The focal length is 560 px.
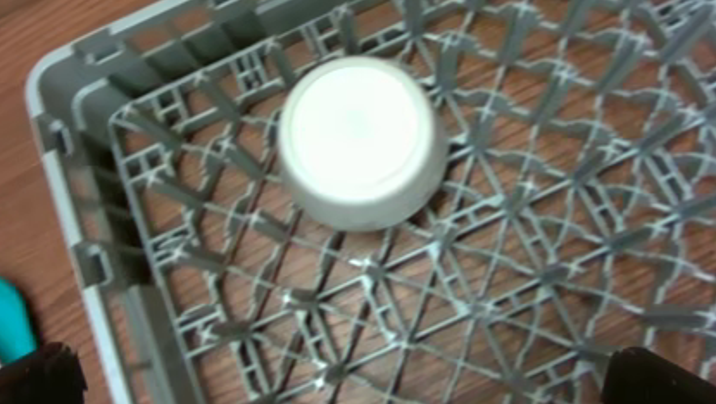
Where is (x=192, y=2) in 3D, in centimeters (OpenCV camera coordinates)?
(-11.4, -13.7, 37.4)

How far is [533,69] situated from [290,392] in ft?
0.973

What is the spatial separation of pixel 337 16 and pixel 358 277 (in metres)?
0.184

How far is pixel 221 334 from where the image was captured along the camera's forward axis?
0.350m

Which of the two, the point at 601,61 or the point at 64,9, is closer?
the point at 601,61

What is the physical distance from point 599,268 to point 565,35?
176 millimetres

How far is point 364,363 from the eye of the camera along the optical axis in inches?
15.84

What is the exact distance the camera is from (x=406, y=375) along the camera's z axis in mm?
399

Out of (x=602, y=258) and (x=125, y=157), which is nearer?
(x=602, y=258)

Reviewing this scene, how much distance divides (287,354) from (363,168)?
15.3 cm

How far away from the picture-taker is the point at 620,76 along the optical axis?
0.392 meters

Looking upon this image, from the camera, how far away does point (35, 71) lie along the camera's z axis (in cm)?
37.0

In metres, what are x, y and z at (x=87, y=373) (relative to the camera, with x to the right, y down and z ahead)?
(-0.207, 0.131, 0.428)

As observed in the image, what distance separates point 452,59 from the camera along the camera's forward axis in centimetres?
39.3

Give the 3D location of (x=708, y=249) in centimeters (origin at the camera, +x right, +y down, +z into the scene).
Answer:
(24.0, 3.2, 39.0)

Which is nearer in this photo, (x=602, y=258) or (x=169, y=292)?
(x=602, y=258)

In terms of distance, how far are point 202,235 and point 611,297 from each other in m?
0.297

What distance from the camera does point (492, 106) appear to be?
422 millimetres

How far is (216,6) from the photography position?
38.9 cm

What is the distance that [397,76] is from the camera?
0.347 meters

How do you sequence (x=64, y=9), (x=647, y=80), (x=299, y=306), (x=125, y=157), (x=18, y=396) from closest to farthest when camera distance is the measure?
(x=18, y=396), (x=299, y=306), (x=647, y=80), (x=125, y=157), (x=64, y=9)

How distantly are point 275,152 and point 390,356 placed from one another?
0.575 ft

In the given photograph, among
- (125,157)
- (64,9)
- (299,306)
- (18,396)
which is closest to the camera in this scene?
(18,396)
